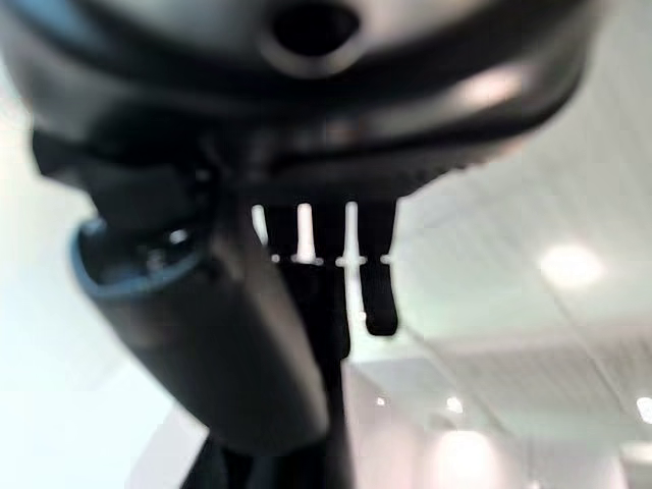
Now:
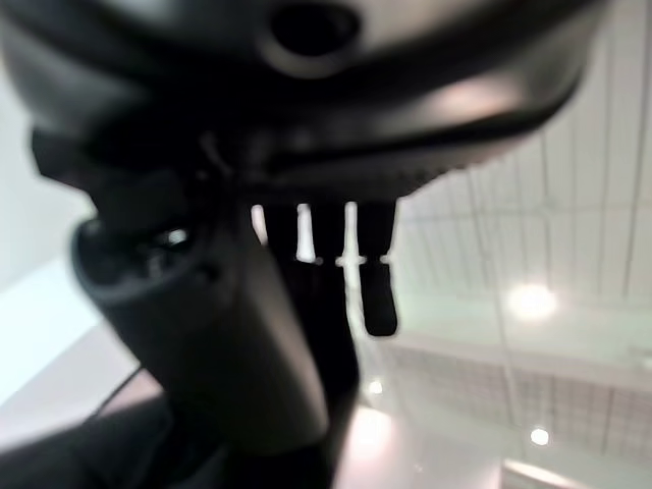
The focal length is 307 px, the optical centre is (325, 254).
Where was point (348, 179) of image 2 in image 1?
on the gripper
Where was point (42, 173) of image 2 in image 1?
on the gripper
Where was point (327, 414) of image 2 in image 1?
on the gripper
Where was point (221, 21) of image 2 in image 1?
on the gripper
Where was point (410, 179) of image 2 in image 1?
on the gripper
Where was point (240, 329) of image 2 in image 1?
on the gripper
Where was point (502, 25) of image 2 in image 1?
on the gripper
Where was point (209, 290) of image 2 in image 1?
on the gripper
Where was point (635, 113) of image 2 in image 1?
hidden
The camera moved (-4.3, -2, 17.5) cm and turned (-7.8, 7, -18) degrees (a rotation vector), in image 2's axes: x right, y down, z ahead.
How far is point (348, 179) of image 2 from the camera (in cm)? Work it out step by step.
Match in image 1: it moves with the camera, so can't triangulate
Estimated depth: about 6.6 cm
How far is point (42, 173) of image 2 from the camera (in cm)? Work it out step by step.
Match in image 1: it moves with the camera, so can't triangulate
Estimated depth: about 5.4 cm
